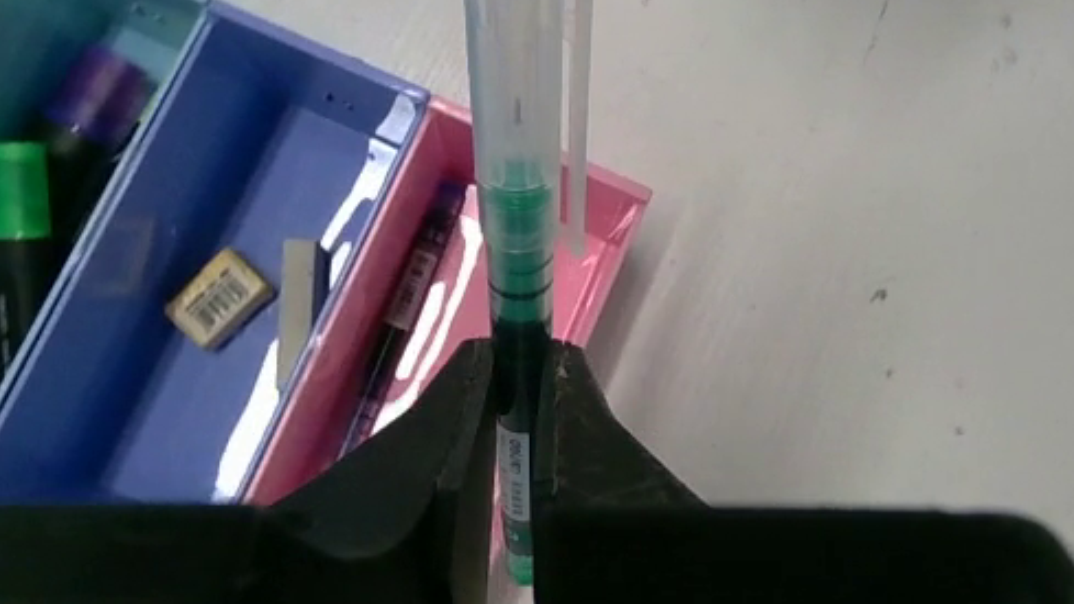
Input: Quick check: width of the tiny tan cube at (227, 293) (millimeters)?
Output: Close to 33 mm.
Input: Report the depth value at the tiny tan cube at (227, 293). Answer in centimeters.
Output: 30.9 cm.
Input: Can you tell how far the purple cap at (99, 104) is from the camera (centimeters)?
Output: The purple cap at (99, 104) sits about 31.5 cm away.
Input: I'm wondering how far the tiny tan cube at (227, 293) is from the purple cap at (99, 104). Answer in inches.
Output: approx 3.4 in
